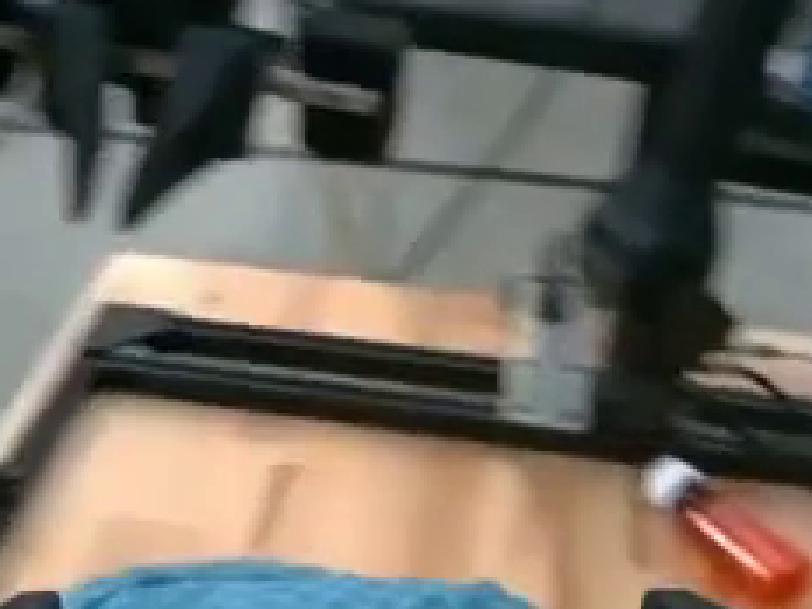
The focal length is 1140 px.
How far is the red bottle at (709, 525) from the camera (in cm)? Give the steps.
Real size ~ 10.8 cm
Opposite edges: (645, 476), (797, 594)
Apparent size = sqrt((797 - 645)**2 + (594 - 476)**2) = 192 px
Distance from the camera = focal length * real size / apparent size = 1140 * 10.8 / 192 = 64.1 cm
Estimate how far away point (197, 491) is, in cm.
70.1
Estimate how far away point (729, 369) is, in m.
0.763
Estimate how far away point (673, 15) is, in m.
0.965
